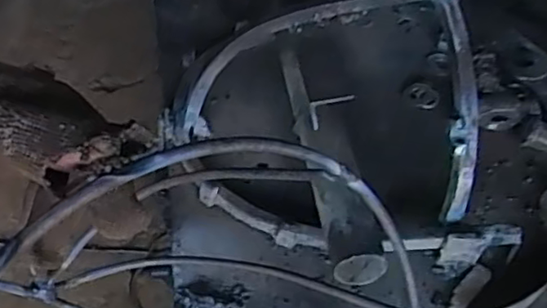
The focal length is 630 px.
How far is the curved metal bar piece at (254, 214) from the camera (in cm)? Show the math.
Edge pixels: (198, 192), (327, 249)
True size ≈ 9.3 cm
Size in pixels = √((327 − 198)² + (249 − 192)²) = 141 px
Distance from the camera = focal length × true size ÷ size in pixels = 630 × 9.3 ÷ 141 = 41.6 cm
